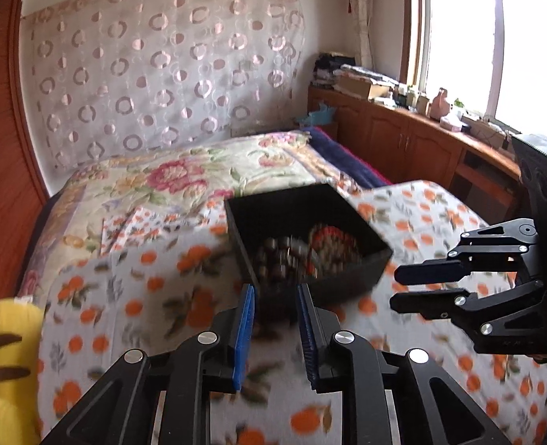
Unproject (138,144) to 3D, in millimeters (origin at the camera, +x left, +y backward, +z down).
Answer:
(1097, -1697, -641)

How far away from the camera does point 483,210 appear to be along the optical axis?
1.19m

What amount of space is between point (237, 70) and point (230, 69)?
0.207ft

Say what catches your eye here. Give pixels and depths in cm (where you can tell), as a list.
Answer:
- curtain [157, 66]: 141.3 cm
- box [360, 277]: 20.1 cm
- window [495, 39]
- bed [157, 301]: 21.6 cm

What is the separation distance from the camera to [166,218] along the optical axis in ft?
2.48

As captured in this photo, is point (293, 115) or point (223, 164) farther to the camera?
point (293, 115)

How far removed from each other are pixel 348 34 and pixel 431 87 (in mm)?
905

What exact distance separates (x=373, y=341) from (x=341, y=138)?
1904 mm

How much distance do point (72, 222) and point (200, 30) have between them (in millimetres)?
1635

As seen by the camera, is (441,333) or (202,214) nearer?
(441,333)

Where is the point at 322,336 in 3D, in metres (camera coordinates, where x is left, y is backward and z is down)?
(-0.017, -0.079, 0.040)

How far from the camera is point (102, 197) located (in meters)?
0.82

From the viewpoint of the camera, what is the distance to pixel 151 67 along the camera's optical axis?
4.574ft

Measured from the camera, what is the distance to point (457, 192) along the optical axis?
1190 millimetres

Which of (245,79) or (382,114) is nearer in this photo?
(382,114)

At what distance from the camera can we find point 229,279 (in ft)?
0.80

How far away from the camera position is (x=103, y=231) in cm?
67.4

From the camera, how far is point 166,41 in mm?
1322
